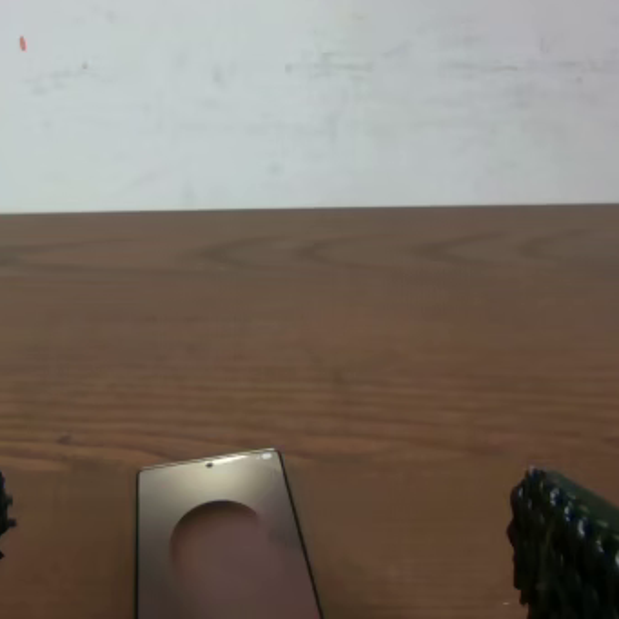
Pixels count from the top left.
Expressed in the hand's own frame, the displacement to the phone located at (222, 556) is 1.7 centimeters left, 15.6 centimeters down and 11.9 centimeters forward.
